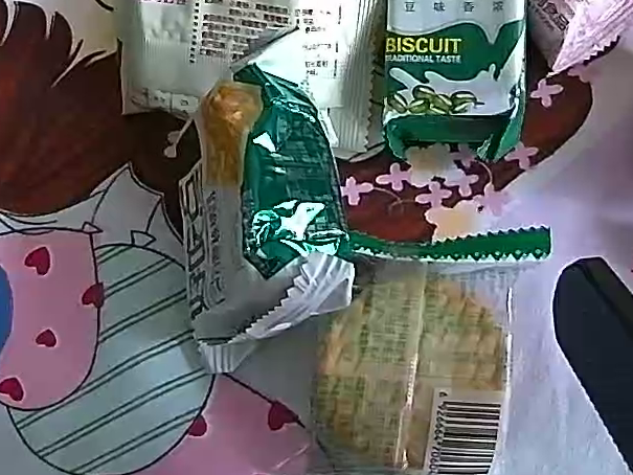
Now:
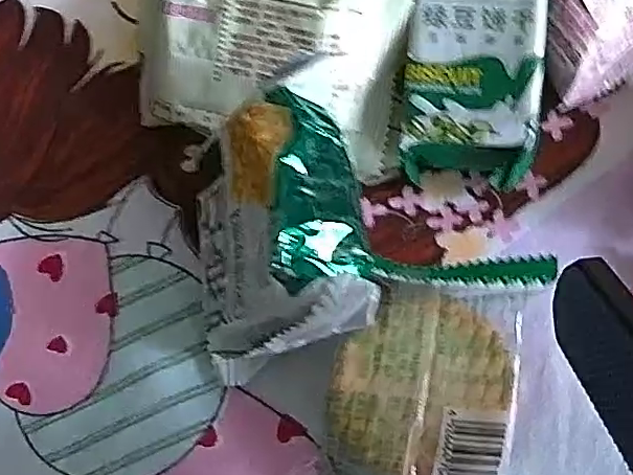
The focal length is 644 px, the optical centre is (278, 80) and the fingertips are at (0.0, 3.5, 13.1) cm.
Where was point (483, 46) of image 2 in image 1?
[462, 13]
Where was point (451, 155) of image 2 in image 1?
[436, 127]
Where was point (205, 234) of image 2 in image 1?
[187, 220]
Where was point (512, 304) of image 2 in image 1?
[502, 279]
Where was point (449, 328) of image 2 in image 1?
[436, 305]
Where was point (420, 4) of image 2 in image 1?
out of view
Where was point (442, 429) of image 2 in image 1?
[433, 411]
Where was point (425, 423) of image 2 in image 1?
[415, 406]
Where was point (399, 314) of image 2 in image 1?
[383, 293]
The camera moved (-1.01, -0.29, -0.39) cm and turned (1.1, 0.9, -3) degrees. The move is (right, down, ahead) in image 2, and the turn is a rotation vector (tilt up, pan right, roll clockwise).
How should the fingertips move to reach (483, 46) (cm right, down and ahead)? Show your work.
Match in image 1: (462, 13)
Lens distortion: too large to triangulate
Estimated depth: about 18.2 cm
Right of the camera: about 6.0 cm
Down from the camera: about -1.0 cm
Offset = (right, down, depth) - fingertips = (6.0, -1.0, 18.2) - (0.0, 3.5, 13.1) = (6.0, -4.5, 5.1) cm
Would the fingertips close on that exact spot? no
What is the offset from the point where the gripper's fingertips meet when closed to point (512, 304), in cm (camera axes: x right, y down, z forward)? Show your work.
Match in image 1: (502, 279)
Lens distortion: too large to triangulate
Estimated depth: about 17.3 cm
Right of the camera: about 6.9 cm
Down from the camera: about 6.6 cm
Offset = (right, down, depth) - fingertips = (6.9, 6.6, 17.3) - (0.0, 3.5, 13.1) = (6.9, 3.1, 4.2) cm
Would the fingertips close on that exact spot? no
